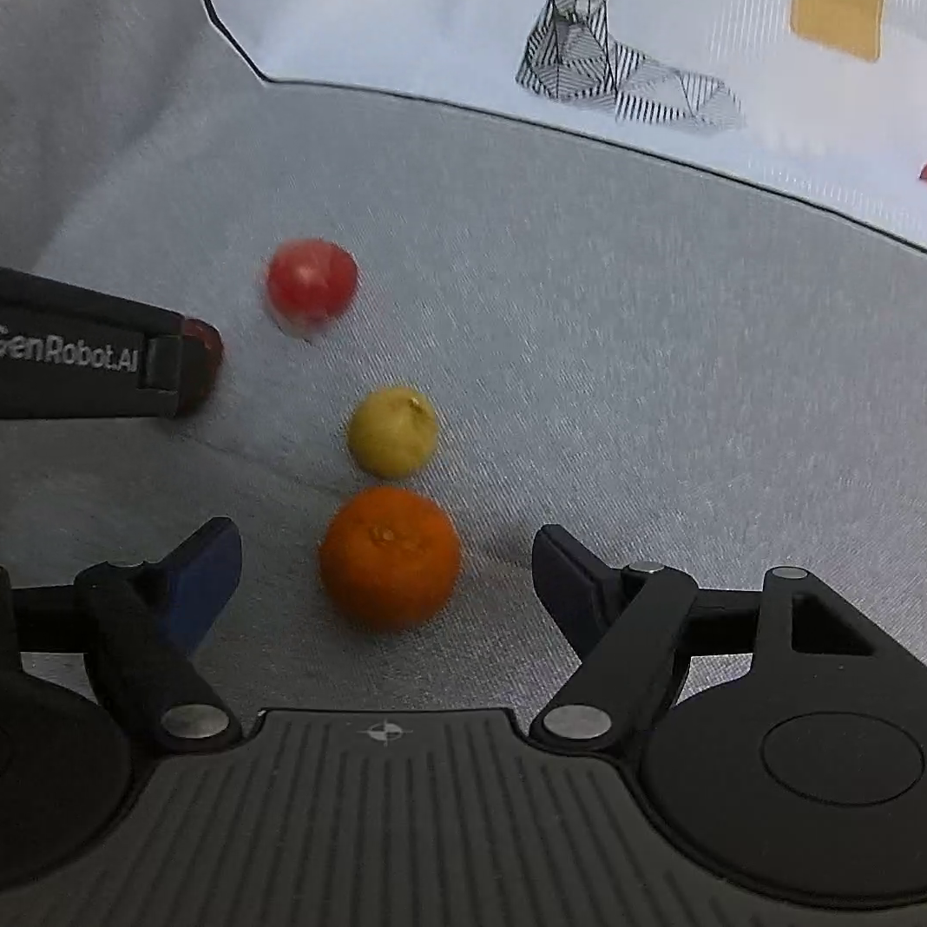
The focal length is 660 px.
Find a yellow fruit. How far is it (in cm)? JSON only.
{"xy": [391, 431], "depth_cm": 18.3}
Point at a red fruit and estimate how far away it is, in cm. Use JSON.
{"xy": [313, 279], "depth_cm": 21.3}
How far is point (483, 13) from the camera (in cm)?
33.7
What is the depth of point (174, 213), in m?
0.271
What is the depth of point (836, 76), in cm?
27.0
